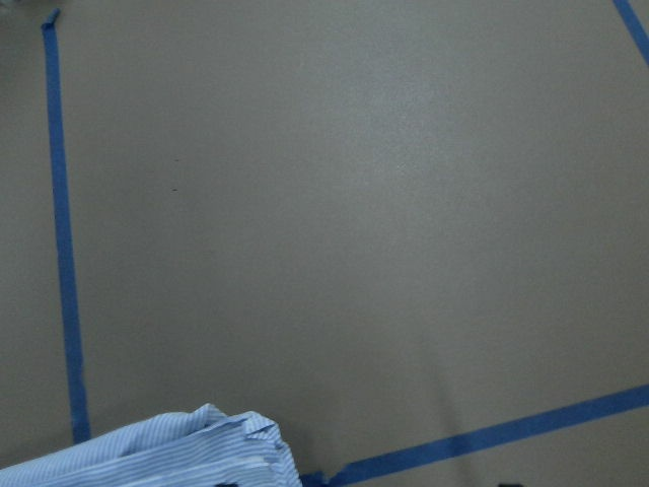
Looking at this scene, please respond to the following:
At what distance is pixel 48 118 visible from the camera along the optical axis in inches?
12.68

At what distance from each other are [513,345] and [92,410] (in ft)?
0.769

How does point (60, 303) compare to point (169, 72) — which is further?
point (169, 72)

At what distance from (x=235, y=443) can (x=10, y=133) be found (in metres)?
0.257

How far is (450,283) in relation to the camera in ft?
0.888

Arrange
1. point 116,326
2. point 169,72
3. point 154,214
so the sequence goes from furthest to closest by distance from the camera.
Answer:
point 169,72 → point 154,214 → point 116,326

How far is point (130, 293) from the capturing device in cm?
27.8

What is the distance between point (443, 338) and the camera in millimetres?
260

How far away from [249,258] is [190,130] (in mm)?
100

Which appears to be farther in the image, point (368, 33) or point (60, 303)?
point (368, 33)

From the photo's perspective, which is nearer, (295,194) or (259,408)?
(259,408)

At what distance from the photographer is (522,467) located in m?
0.239

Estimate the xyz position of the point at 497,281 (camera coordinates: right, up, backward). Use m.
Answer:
(0.099, -0.023, -0.270)

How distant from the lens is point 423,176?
11.52 inches

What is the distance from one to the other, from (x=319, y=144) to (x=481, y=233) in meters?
0.115

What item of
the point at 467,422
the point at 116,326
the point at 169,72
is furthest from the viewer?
the point at 169,72

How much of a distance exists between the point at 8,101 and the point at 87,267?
0.472 ft

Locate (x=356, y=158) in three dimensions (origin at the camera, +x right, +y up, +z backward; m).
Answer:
(0.020, 0.053, -0.299)

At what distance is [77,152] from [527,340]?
0.304 meters

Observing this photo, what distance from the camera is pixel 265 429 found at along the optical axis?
0.788ft

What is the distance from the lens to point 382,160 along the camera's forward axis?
0.976ft

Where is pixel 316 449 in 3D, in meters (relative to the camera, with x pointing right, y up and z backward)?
(-0.005, -0.109, -0.247)

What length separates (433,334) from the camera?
10.25 inches
